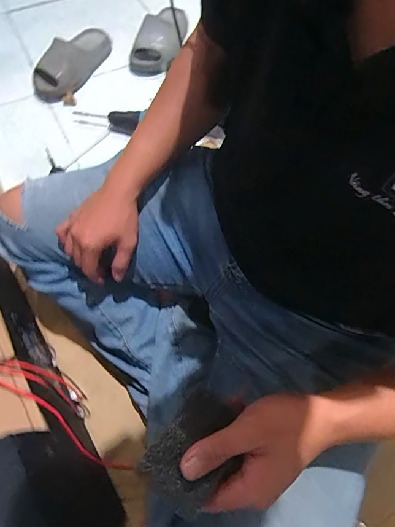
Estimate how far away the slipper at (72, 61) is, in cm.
97.6
